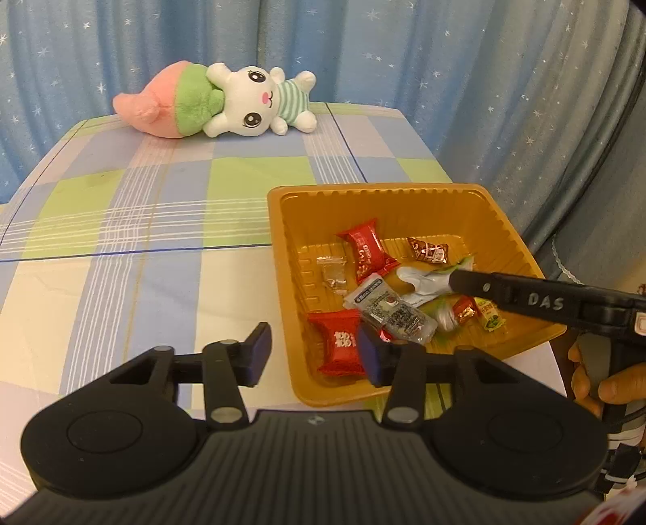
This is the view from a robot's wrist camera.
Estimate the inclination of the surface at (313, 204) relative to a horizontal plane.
73°
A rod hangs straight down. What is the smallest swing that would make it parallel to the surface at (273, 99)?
23°
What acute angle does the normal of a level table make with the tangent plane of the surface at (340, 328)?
70°
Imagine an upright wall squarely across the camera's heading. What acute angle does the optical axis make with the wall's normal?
52°
